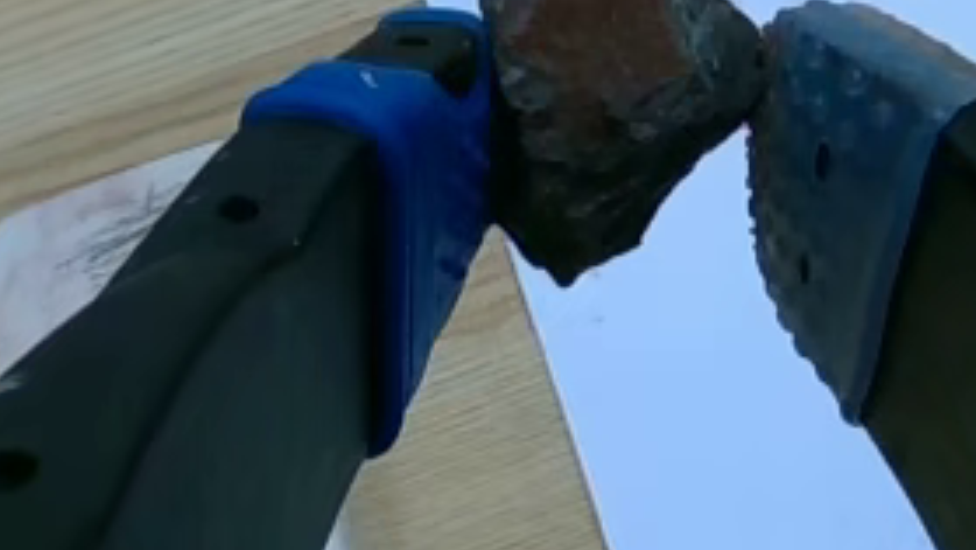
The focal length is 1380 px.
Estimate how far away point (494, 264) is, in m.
0.281
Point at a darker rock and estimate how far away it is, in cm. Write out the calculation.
Pixel: (624, 57)
Edges: (502, 112), (759, 86)
Apparent size = √((759 − 502)² + (112 − 86)²) = 258 px
True size ≈ 2.5 cm
Distance from the camera = focal length × true size / apparent size = 1380 × 2.5 / 258 = 13.4 cm
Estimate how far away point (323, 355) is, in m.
0.108
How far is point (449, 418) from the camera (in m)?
0.268
